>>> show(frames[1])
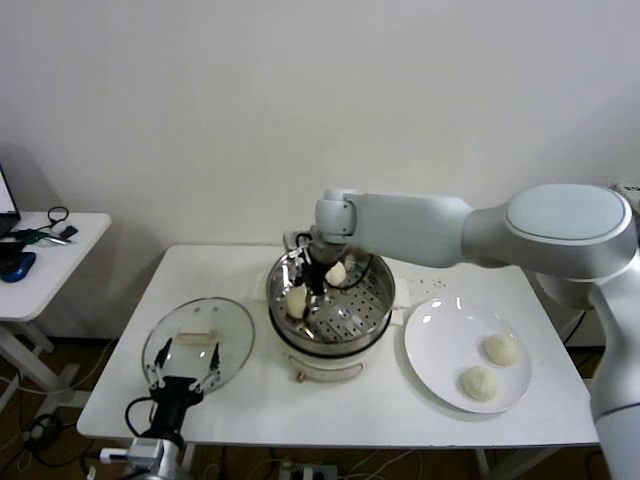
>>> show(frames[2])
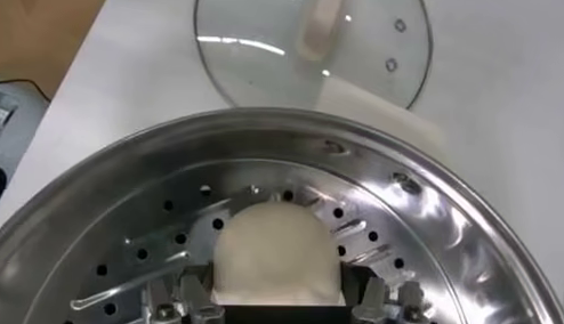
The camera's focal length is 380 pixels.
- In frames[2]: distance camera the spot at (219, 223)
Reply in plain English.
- Along the camera's viewing axis, the spot at (219, 223) is 23.7 centimetres out.
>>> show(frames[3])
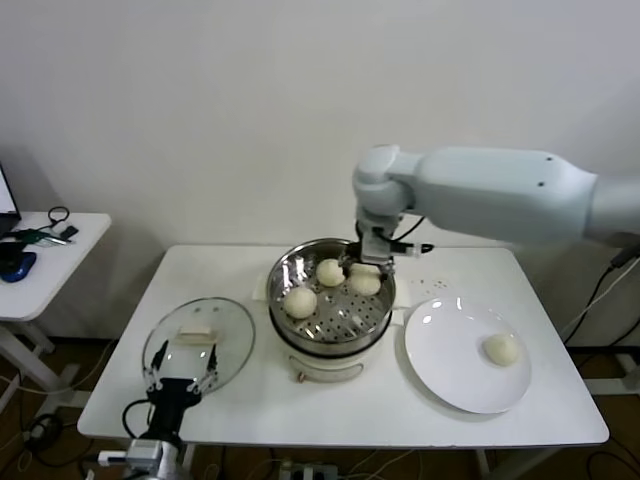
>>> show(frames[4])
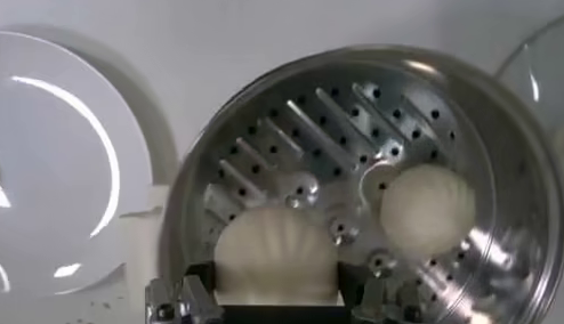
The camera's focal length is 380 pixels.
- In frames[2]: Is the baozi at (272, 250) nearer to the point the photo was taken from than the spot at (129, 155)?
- no
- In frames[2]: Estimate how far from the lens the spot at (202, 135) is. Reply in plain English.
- The depth at the spot at (202, 135) is 18.1 centimetres.
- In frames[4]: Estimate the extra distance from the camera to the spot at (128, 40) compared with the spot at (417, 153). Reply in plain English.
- Seen from the camera, the spot at (128, 40) lies further off than the spot at (417, 153) by about 9.9 centimetres.
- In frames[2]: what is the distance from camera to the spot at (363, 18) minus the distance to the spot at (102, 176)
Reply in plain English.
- The front-to-back separation from the spot at (102, 176) back to the spot at (363, 18) is 30.3 centimetres.
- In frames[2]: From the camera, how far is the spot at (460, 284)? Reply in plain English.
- The depth at the spot at (460, 284) is 22.2 centimetres.
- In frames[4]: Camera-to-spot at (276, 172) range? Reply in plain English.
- Along the camera's viewing axis, the spot at (276, 172) is 32.9 centimetres out.
